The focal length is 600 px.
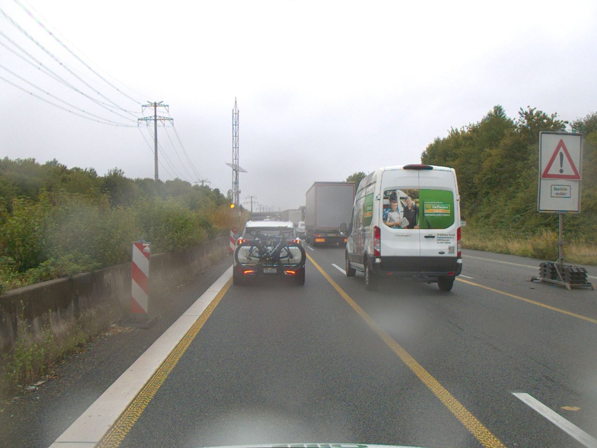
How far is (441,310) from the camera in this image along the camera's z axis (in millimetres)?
10864

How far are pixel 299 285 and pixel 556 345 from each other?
22.3ft

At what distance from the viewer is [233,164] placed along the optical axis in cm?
5607

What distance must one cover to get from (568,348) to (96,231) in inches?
267

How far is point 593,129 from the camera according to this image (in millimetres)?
43816

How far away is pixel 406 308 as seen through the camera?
11305mm

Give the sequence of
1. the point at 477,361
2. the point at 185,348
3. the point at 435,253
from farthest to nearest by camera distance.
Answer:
the point at 435,253
the point at 185,348
the point at 477,361

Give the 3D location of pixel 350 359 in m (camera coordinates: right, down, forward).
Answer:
(0.60, 1.47, 6.89)

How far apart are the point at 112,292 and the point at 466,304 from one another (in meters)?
6.68

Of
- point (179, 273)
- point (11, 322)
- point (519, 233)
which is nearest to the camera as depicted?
point (11, 322)

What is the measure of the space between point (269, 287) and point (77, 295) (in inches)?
291

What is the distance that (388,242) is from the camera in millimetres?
12920

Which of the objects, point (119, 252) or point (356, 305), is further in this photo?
point (356, 305)

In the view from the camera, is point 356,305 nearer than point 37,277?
No

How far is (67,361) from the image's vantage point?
6.51 metres

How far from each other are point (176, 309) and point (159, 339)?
7.09 feet

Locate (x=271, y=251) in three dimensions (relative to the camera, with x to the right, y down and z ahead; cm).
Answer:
(-63, 62, 1420)

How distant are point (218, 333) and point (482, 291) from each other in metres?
7.65

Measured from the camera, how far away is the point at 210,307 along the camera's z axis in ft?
35.7

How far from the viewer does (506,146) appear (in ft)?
162

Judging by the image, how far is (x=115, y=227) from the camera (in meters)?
9.93

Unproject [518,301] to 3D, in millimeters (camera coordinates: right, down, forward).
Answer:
(4434, 1486, 12239)
